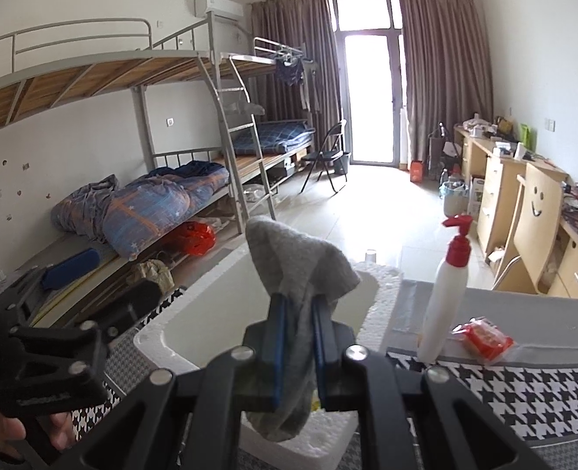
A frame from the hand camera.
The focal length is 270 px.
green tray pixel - no green tray visible
point <146, 207> z-depth - 1.2 metres
